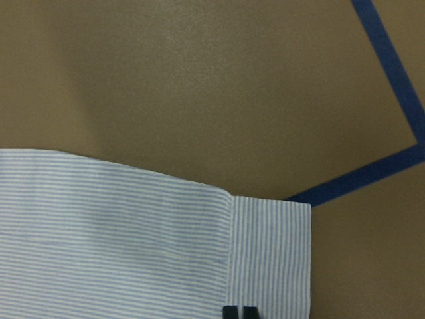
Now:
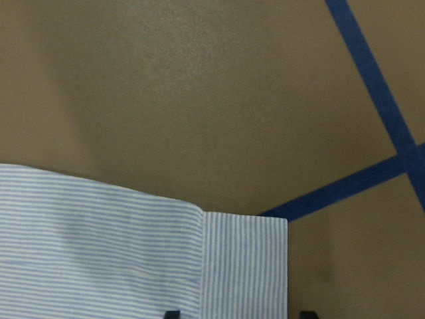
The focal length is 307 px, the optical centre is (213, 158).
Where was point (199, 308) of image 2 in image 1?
[226, 288]
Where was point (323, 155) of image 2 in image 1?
[346, 144]
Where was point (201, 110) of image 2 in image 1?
[229, 100]
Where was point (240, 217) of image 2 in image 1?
[266, 201]
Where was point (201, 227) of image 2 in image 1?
[229, 211]
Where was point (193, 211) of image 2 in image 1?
[221, 195]
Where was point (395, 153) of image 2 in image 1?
[415, 142]
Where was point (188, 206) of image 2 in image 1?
[216, 190]
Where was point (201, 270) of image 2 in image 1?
[229, 252]
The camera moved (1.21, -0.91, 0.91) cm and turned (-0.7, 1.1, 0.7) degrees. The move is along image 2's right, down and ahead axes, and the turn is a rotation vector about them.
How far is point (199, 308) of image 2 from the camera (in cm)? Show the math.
Same point in image 1: (226, 288)
Lens distortion: small
Corrected for the turn = (226, 288) rotated by (0.7, -1.1, -0.7) degrees = (222, 283)
Parallax in y = 283 − 308 = -25 px
Pixels from centre = 283 − 158 = 125 px
Depth = (focal length × move down − pixels from centre × move ahead) / parallax = (307 × (-0.91) − 125 × 0.91) / (-25) = (-279.37 − 113.75) / (-25) = -393.12 / (-25) = 15.7 cm
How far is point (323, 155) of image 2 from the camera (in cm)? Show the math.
Same point in image 1: (346, 144)
Lens distortion: small
Corrected for the turn = (346, 144) rotated by (0.7, -1.1, -0.7) degrees = (339, 139)
Parallax in x = 339 − 323 = 16 px
Pixels from centre = 339 − 213 = 126 px
Depth = (focal length × move right − pixels from centre × move ahead) / parallax = (307 × 1.21 − 126 × 0.91) / 16 = (371.47 − 114.66) / 16 = 256.81 / 16 = 16.1 cm
